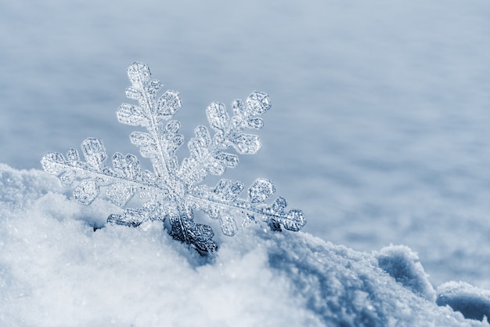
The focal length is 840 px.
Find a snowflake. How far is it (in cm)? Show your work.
Pixel: (170, 176)
Edges: (43, 157), (301, 213)
Size in the image = √((301 - 43)² + (213 - 157)²) = 264 px
True size ≈ 8.0 cm
Distance = focal length × true size / size in the image = 840 × 8.0 / 264 = 25.5 cm
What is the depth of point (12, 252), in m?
0.239
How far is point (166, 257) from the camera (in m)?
0.231
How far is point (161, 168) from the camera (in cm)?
25.5
